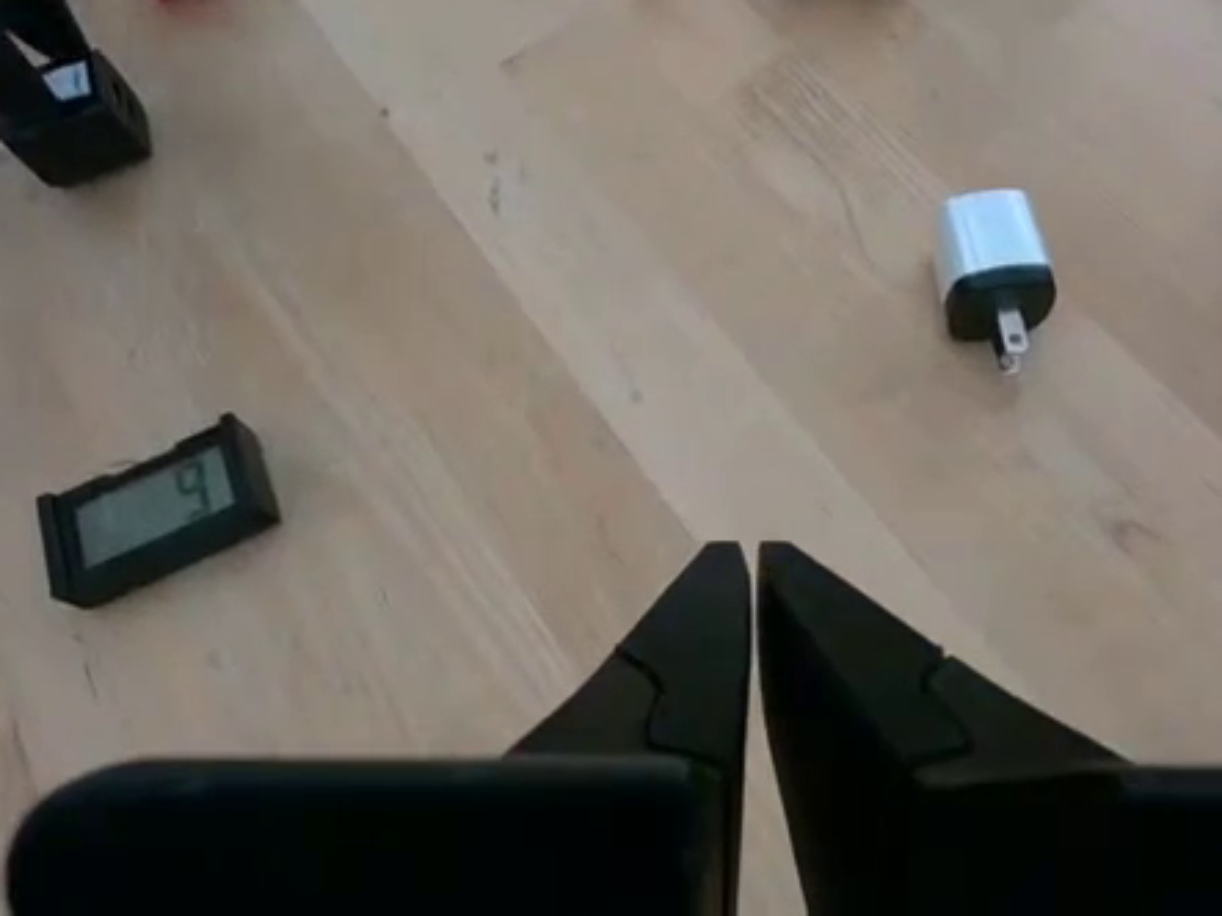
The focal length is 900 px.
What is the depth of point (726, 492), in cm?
26.3
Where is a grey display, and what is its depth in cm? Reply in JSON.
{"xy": [139, 514], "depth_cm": 26.2}
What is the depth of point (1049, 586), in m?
0.244
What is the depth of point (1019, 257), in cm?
25.2
